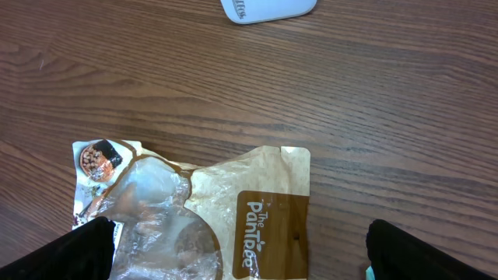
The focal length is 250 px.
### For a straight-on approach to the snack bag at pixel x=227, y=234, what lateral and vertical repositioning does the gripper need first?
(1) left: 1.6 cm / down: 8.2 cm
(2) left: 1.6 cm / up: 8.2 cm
(1)

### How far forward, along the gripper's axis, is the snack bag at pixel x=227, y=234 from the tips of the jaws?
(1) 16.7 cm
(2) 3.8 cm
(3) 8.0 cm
(3)

